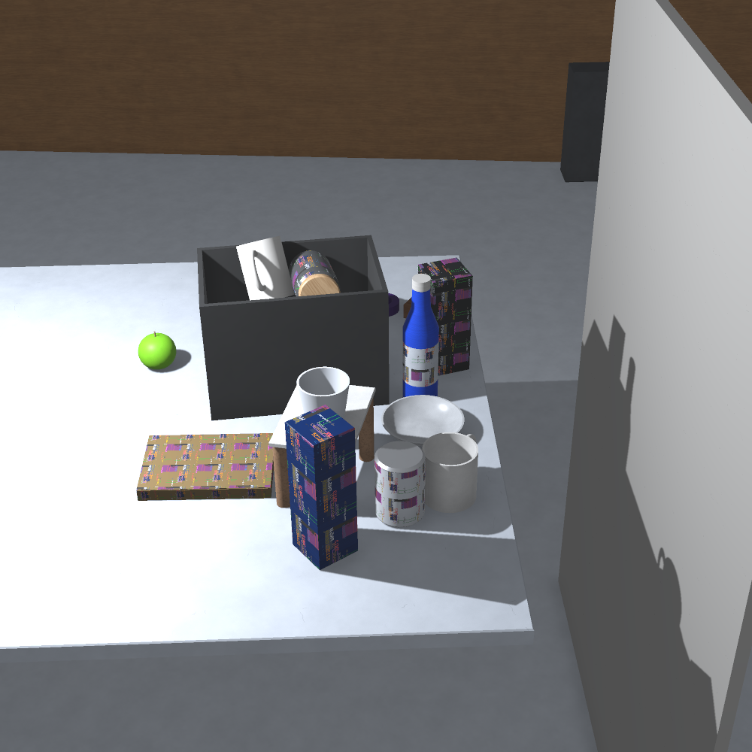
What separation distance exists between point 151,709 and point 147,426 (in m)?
0.971

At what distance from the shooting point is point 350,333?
6.374 ft

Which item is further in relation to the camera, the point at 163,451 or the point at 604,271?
the point at 604,271

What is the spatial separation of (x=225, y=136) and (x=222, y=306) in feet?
11.406

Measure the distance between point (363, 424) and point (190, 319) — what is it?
56.1cm

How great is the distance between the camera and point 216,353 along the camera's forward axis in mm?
1928

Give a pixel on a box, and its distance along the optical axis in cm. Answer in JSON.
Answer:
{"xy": [451, 311], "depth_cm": 203.8}

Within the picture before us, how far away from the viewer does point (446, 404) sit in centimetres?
199.2

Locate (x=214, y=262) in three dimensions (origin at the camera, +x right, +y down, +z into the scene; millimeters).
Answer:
(-276, -194, 2052)

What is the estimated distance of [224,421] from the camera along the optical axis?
1997mm

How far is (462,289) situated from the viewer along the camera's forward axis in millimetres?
2021

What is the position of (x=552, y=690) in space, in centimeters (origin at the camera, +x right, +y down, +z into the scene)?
(40.0, 71.4, 271.7)

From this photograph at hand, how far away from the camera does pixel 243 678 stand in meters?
2.757

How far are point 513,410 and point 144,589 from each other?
2.106m

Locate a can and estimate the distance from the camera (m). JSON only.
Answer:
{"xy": [399, 483], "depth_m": 1.719}

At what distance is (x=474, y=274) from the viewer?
4.333 meters

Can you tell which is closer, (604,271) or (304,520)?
(304,520)

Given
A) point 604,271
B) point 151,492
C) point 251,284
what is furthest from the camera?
point 604,271

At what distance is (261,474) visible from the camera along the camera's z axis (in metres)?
1.844
